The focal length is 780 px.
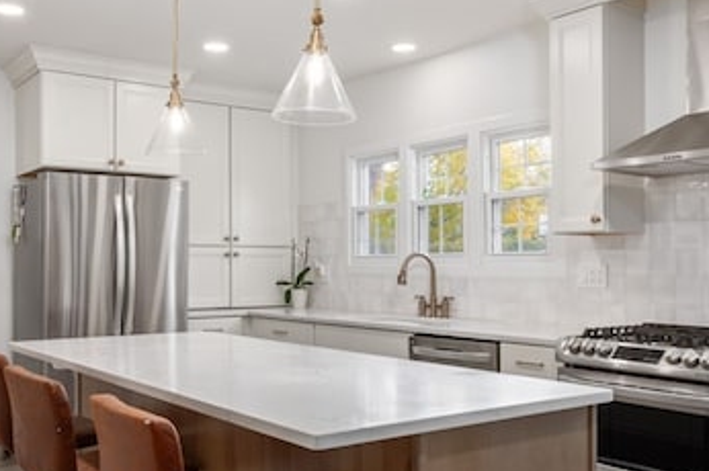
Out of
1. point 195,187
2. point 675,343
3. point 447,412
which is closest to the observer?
point 447,412

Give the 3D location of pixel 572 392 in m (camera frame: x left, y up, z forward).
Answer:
(-0.56, -0.40, 1.98)

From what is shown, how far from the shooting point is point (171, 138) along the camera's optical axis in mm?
3182

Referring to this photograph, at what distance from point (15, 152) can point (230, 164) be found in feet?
4.97

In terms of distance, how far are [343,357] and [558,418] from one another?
0.98 metres

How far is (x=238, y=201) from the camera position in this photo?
5.90m

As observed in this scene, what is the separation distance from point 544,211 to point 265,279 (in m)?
2.43

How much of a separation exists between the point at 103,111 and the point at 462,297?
258 cm

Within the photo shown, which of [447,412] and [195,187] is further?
[195,187]

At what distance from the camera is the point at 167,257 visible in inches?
203

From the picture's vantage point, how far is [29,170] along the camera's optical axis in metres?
4.94

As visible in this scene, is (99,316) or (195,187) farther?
(195,187)

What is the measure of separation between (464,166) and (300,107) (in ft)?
8.71

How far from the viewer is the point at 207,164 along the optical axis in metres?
5.77

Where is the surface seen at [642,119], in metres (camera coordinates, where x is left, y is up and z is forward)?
(-1.38, 0.55, 3.82)

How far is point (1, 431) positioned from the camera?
110 inches

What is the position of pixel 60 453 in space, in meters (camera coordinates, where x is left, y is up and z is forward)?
(0.87, -0.65, 2.25)

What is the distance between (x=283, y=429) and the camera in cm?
154

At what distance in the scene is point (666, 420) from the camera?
114 inches

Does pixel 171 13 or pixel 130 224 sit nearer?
pixel 171 13

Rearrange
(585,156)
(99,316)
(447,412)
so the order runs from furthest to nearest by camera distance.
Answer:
(99,316) > (585,156) > (447,412)

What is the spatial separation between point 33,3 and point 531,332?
9.82 feet

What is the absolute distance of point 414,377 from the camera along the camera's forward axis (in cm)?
225
